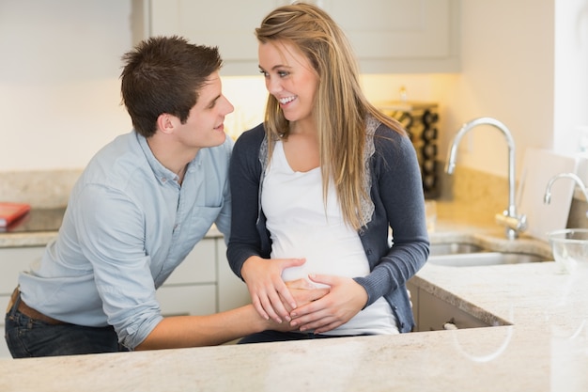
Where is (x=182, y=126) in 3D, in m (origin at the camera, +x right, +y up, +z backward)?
(-0.25, 0.16, -2.01)

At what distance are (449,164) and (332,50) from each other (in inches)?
27.6

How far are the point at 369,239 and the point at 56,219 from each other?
1.54 metres

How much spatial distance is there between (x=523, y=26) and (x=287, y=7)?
119 centimetres

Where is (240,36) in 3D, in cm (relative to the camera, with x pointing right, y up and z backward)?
(-19, 58, -317)

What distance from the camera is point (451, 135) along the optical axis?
11.7 feet

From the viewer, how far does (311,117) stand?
2105 millimetres

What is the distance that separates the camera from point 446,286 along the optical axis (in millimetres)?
2164

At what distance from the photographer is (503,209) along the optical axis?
3131 mm

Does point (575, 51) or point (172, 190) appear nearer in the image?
point (172, 190)

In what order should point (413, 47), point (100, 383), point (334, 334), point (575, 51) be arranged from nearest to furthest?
point (100, 383)
point (334, 334)
point (575, 51)
point (413, 47)

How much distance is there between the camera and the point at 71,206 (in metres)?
2.02

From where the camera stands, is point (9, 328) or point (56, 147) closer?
point (9, 328)

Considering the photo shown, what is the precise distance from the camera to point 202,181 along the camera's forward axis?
2.14 metres

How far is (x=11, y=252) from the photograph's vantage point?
2881 millimetres

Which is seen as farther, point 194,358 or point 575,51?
point 575,51

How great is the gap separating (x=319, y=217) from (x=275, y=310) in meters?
0.25

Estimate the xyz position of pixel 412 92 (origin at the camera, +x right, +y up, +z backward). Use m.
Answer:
(0.51, 0.44, -3.73)

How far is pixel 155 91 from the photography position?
1984mm

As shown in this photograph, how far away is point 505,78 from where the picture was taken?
120 inches

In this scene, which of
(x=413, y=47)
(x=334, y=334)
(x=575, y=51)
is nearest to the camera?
(x=334, y=334)

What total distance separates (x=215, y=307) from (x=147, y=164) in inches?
43.1

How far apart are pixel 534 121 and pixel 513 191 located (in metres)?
0.27
